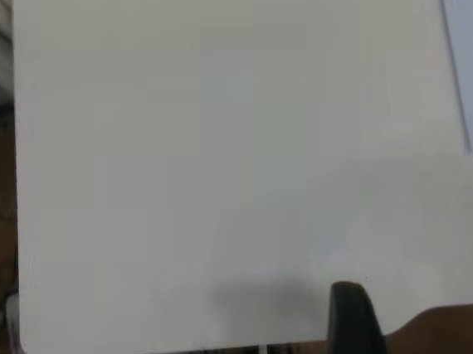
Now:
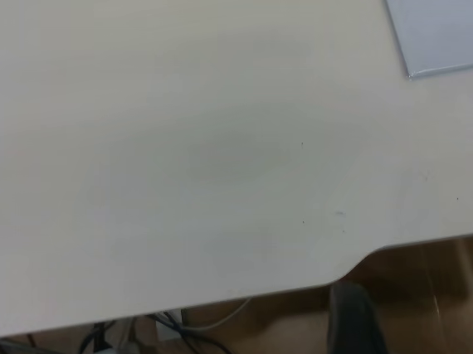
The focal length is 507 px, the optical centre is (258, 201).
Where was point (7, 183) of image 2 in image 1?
[121, 230]
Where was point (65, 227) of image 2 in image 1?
[167, 270]
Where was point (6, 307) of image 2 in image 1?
[122, 333]
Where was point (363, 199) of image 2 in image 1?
[420, 261]
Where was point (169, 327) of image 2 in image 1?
hidden
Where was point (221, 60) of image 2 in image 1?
[300, 126]
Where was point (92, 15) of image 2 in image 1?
[189, 80]
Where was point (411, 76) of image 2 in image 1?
[472, 151]
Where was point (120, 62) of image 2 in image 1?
[213, 126]
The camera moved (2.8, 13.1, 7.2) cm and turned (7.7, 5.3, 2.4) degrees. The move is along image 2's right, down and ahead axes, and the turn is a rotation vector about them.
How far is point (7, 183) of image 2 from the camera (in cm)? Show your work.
Match in image 1: (121, 230)
Lens distortion: small
Corrected for the turn = (121, 230) rotated by (-7.7, -5.3, -2.4) degrees = (69, 308)
Disparity in y = 308 − 183 = 125 px
Pixels from centre = 308 − 201 = 107 px
Depth = (focal length × move down − pixels from centre × move ahead) / disparity = (507 × 13.1 − 107 × 7.2) / 125 = (6641.7 − 770.4) / 125 = 5871.3 / 125 = 47.0 cm
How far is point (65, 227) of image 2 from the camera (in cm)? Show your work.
Match in image 1: (167, 270)
Lens distortion: small
Corrected for the turn = (167, 270) rotated by (-7.7, -5.3, -2.4) degrees = (119, 348)
Disparity in y = 348 − 227 = 121 px
Pixels from centre = 348 − 201 = 147 px
Depth = (focal length × move down − pixels from centre × move ahead) / disparity = (507 × 13.1 − 147 × 7.2) / 121 = (6641.7 − 1058.4) / 121 = 5583.3 / 121 = 46.1 cm
